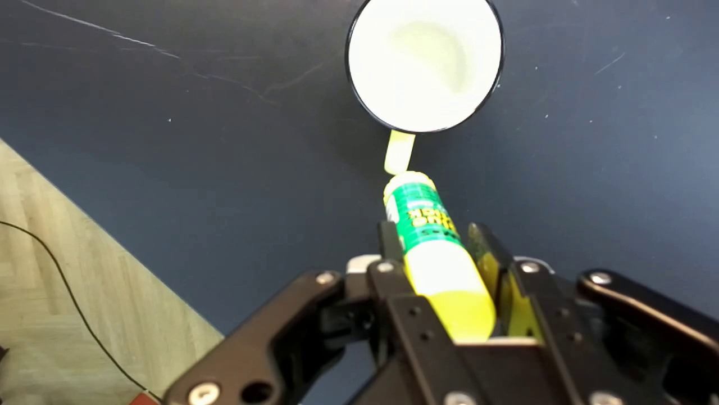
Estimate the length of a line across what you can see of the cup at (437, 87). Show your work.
Real span ~ 8.6 cm
Endpoints: (352, 87), (494, 87)
Span in the image = 494 - 352 = 142 px
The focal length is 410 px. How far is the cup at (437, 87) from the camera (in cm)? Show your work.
Depth = focal length * real span / span in the image = 410 * 8.6 / 142 = 24.8 cm
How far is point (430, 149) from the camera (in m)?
0.346
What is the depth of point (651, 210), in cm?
33.5
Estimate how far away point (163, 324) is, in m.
1.305
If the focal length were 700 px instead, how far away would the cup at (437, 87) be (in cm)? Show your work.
Depth = focal length * real span / span in the image = 700 * 8.6 / 142 = 42.4 cm
